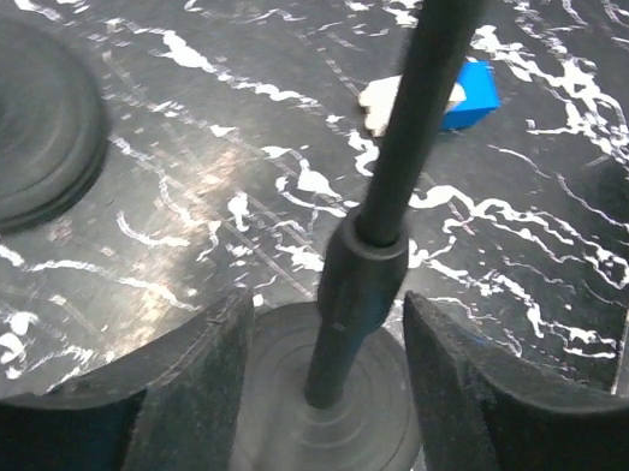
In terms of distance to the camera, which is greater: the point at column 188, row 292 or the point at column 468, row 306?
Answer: point at column 468, row 306
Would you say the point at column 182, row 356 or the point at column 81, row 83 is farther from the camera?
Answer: point at column 81, row 83
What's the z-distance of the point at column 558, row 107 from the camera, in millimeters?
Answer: 358
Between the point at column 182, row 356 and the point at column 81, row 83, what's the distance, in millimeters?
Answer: 219
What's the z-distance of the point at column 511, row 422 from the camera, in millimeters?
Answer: 62
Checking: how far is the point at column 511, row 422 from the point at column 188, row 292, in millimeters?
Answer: 221
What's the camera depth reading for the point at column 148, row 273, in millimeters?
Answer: 258
